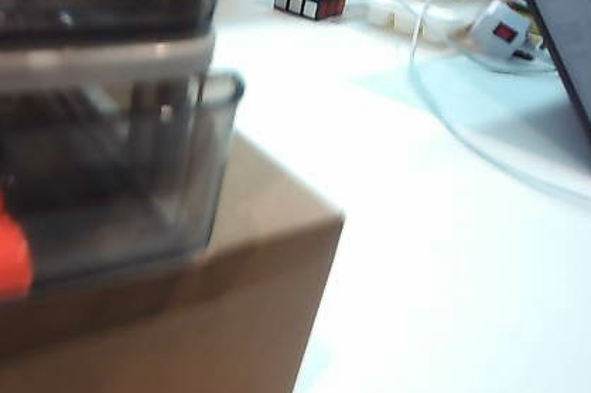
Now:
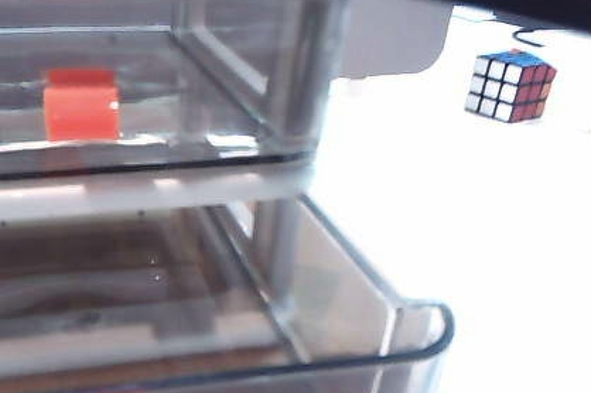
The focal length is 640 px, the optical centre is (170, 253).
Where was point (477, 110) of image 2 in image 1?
[286, 8]
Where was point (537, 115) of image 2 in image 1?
[339, 12]
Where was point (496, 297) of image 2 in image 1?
[325, 184]
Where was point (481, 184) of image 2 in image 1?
[298, 80]
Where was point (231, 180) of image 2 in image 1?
[117, 53]
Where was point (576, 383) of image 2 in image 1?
[398, 255]
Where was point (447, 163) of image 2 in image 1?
[265, 60]
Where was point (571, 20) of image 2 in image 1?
moved
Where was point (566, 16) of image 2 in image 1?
moved
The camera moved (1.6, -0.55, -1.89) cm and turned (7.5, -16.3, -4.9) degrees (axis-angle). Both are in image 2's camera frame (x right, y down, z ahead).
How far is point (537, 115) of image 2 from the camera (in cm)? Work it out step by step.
Same point in image 1: (339, 12)
Lens distortion: small
Corrected for the turn = (339, 12) rotated by (-7.5, 16.3, 4.9) degrees = (563, 104)
Disparity in x = 563 - 537 = 26 px
Pixels from centre = 563 - 170 = 393 px
Depth = (focal length · move right - pixels from centre · move ahead) / disparity = (640 · 1.6 - 393 · (-1.89)) / 26 = (1024 - (-742.77)) / 26 = 1766.77 / 26 = 68.0 cm
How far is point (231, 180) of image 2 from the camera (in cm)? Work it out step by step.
Same point in image 1: (117, 53)
Lens distortion: small
Corrected for the turn = (117, 53) rotated by (-7.5, 16.3, 4.9) degrees = (314, 143)
Disparity in x = 314 - 231 = 83 px
Pixels from centre = 314 - 170 = 144 px
Depth = (focal length · move right - pixels from centre · move ahead) / disparity = (640 · 1.6 - 144 · (-1.89)) / 83 = (1024 - (-272.16)) / 83 = 1296.16 / 83 = 15.6 cm
